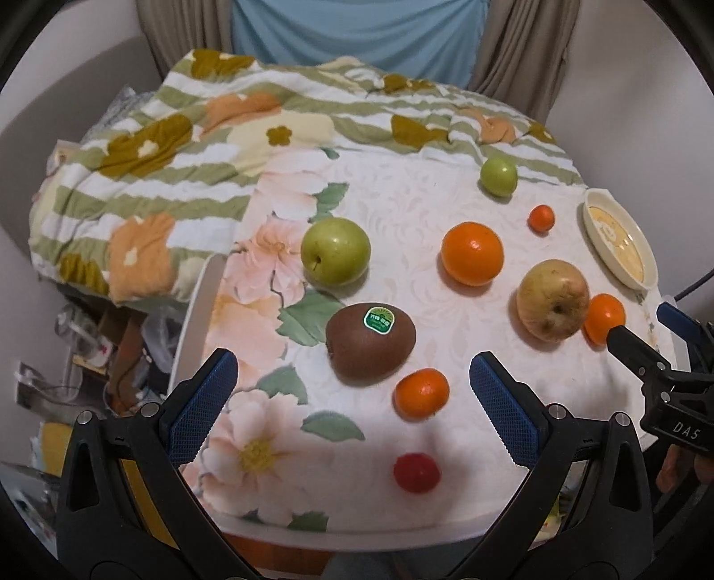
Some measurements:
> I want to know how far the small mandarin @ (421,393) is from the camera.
15.8 cm
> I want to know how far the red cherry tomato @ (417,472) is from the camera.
13.6 cm
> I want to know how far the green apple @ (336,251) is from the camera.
19.7 cm
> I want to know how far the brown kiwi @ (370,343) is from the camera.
16.6 cm
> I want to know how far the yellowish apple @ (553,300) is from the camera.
17.7 cm
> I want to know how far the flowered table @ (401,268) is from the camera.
24.5 cm
